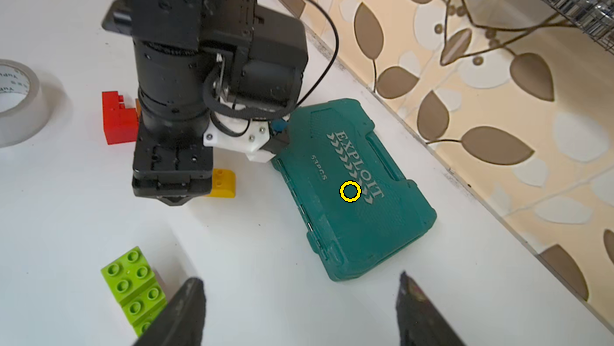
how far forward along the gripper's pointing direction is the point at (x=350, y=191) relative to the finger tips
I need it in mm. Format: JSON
{"answer_mm": 278}

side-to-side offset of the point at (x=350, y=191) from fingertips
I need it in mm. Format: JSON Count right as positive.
{"right_mm": 68}

